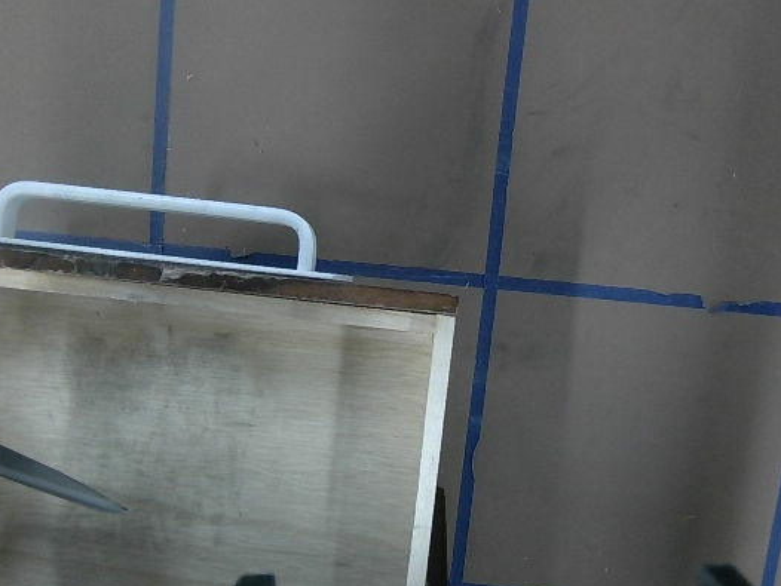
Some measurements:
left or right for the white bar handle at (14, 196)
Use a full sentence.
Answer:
Relative to the end effector, the white bar handle at (14, 196) falls on the left.
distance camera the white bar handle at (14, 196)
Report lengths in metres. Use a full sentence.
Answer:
The camera sees the white bar handle at (14, 196) at a depth of 0.350 m.
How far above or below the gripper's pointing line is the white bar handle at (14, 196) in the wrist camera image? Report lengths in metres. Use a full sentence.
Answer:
Looking through the wrist camera, the vertical separation between the gripper's forward line and the white bar handle at (14, 196) is 0.109 m up.
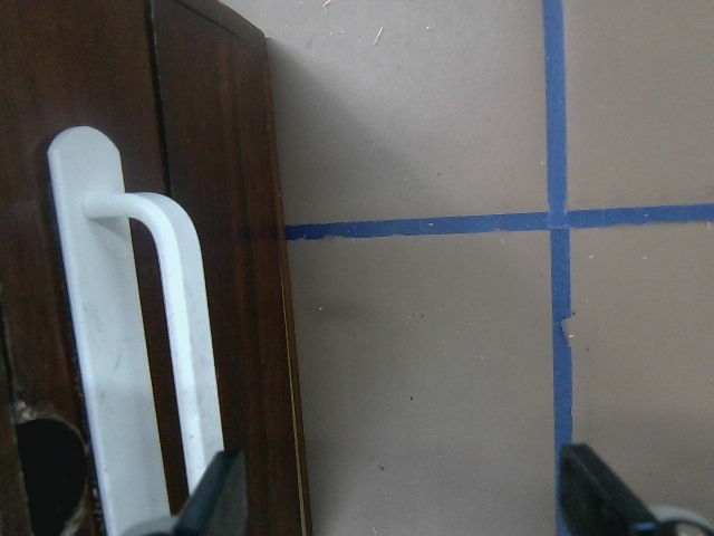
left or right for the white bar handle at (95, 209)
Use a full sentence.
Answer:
Relative to the end effector, the white bar handle at (95, 209) falls on the left.
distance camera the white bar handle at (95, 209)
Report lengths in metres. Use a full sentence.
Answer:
The camera sees the white bar handle at (95, 209) at a depth of 0.160 m.
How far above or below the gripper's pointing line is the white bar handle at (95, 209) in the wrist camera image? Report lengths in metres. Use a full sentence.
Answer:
Looking through the wrist camera, the vertical separation between the gripper's forward line and the white bar handle at (95, 209) is 0.077 m up.
